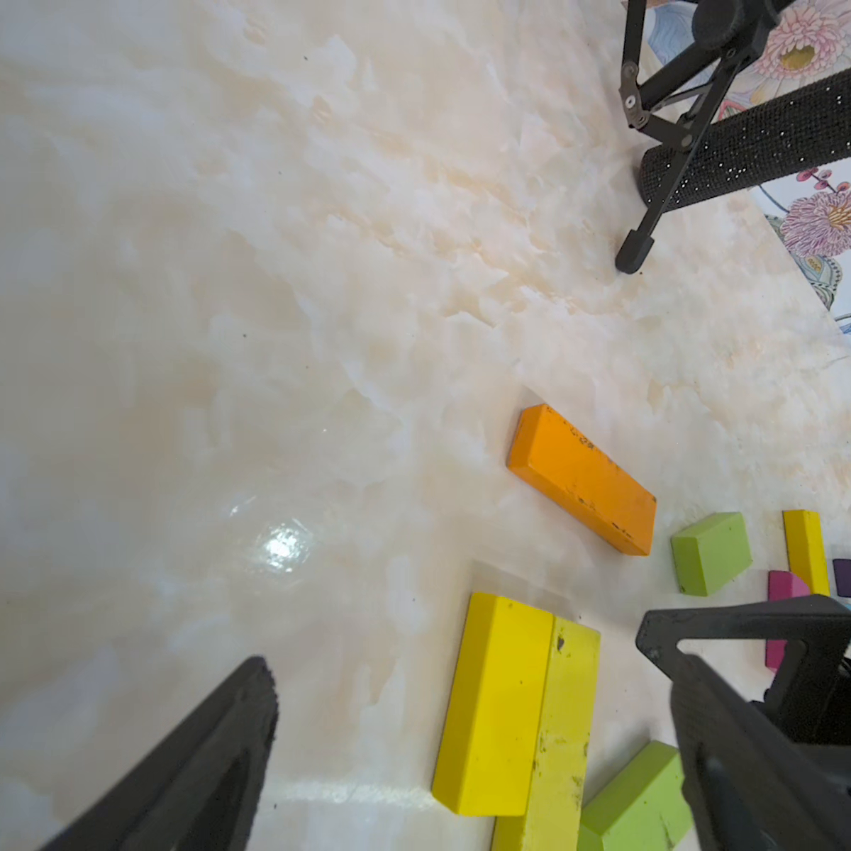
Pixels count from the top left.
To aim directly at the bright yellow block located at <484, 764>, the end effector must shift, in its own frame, down.
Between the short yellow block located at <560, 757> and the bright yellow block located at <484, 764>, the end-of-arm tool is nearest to the bright yellow block.
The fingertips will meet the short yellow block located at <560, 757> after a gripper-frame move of 0.030 m right, 0.091 m down and 0.038 m forward.
